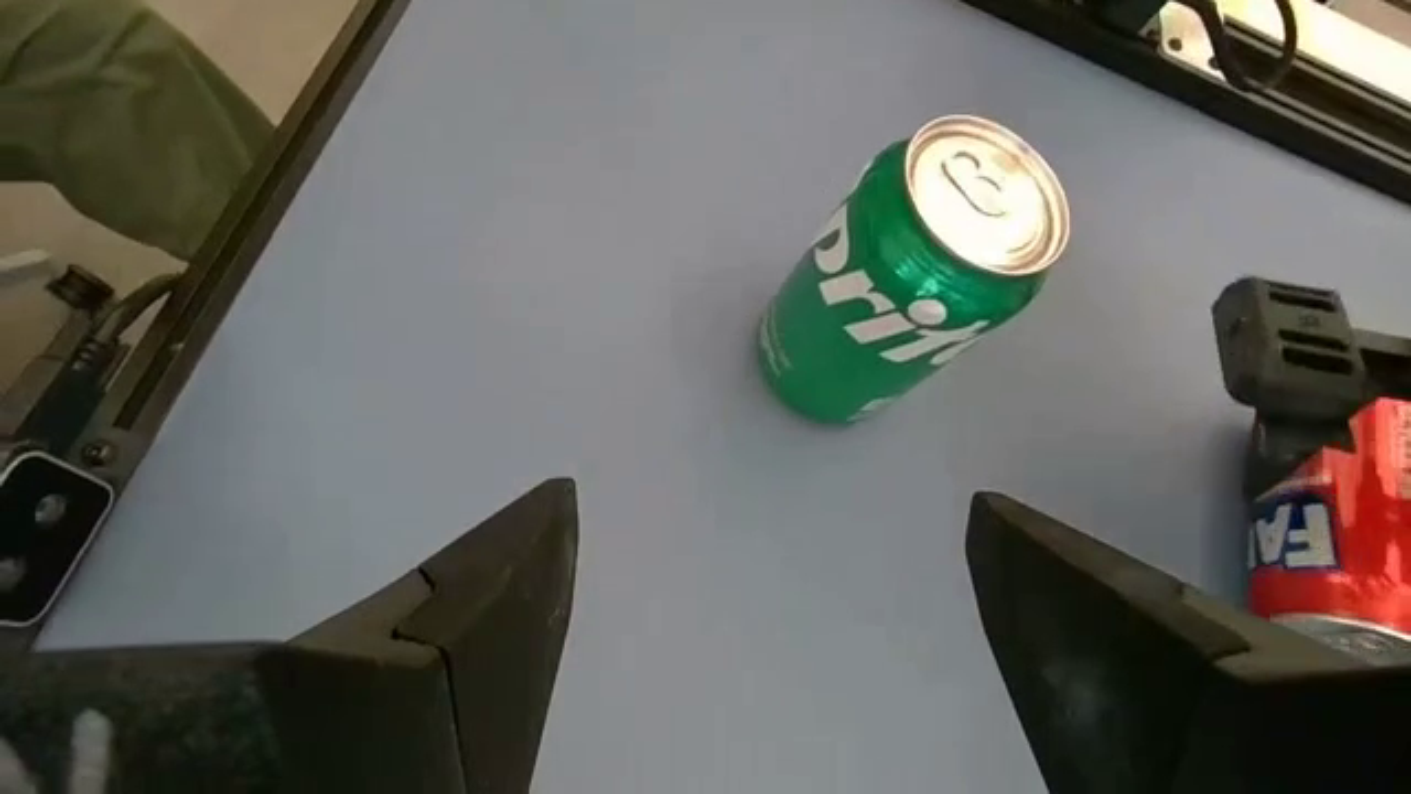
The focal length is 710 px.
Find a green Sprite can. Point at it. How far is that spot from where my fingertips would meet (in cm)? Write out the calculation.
Where the fingertips would meet: at (779, 519), depth ≈ 10.9 cm
Green Sprite can: at (938, 245), depth ≈ 19.8 cm
Forward = object depth − fingertip depth = 19.8 − 10.9 = 8.9 cm
Right of the fingertips ≈ 5.3 cm
Down from the fingertips ≈ -6.1 cm
Straight-line distance = √(forward² + right² + down²) = √(8.9² + 5.3² + (-6.1)²) = 12.0 cm
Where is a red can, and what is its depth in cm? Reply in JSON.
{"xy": [1330, 528], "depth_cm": 28.4}
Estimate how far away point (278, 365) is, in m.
0.25
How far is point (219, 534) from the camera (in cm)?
23.0
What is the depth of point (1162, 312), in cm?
38.5
